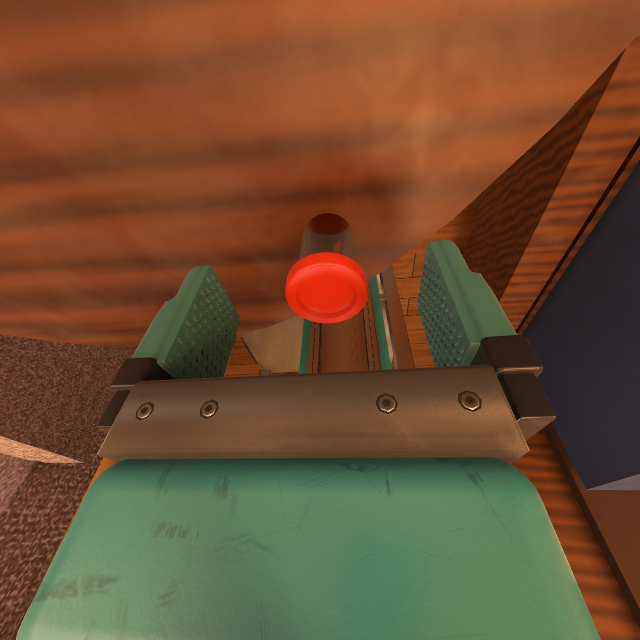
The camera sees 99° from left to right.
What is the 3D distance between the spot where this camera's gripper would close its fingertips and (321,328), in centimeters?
59.0

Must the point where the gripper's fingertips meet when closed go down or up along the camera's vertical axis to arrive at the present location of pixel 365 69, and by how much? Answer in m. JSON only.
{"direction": "up", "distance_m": 0.085}

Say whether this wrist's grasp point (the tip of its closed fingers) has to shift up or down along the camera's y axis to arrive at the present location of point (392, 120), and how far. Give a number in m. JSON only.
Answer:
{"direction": "up", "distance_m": 0.074}

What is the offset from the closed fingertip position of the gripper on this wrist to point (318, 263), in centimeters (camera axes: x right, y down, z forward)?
(-0.1, -0.8, -1.3)

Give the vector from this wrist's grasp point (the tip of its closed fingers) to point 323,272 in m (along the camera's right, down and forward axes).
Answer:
(0.002, -0.004, -0.011)

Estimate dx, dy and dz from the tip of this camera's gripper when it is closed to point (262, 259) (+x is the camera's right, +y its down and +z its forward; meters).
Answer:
(-0.039, -0.025, 0.053)

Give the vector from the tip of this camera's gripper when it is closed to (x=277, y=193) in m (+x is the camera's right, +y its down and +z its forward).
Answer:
(-0.024, -0.053, 0.019)

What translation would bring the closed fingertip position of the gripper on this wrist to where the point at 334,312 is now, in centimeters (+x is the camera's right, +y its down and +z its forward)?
(0.8, 1.3, 1.1)

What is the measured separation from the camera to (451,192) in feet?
0.477

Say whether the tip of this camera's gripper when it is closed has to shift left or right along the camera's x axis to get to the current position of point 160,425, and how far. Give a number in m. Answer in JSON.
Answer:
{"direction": "left", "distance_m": 0.039}

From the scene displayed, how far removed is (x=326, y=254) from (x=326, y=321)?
39 millimetres

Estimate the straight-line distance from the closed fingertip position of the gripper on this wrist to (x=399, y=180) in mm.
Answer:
71

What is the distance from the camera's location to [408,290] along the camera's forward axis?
1.274 metres

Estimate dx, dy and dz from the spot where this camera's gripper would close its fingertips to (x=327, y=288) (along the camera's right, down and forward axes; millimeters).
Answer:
(4, 2, -1)

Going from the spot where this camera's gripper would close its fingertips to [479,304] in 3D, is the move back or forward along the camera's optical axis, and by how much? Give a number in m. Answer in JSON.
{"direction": "back", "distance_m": 0.047}

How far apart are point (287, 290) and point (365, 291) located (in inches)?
1.46

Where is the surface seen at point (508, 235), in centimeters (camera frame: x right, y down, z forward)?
(46.7, -20.9, 66.7)

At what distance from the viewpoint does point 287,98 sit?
0.117 meters

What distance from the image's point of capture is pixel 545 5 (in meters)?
0.095

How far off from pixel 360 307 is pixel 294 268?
0.038m
